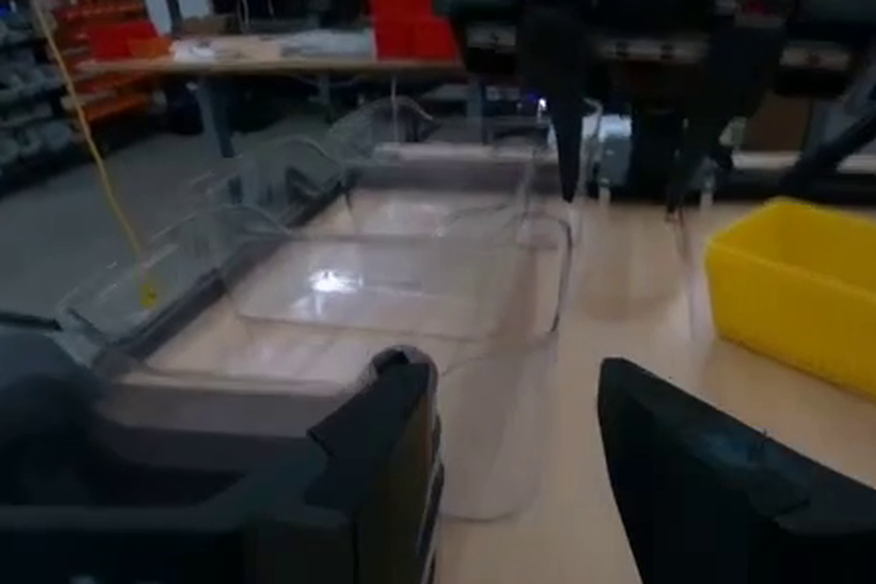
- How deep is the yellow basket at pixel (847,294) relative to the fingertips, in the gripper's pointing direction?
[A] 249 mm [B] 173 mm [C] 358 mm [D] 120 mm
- [A]
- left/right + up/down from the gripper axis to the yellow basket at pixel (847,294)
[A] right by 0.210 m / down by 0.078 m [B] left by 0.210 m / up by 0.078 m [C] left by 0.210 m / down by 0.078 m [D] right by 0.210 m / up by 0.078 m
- [A]
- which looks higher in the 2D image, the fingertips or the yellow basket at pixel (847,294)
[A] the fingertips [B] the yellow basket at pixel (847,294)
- [B]
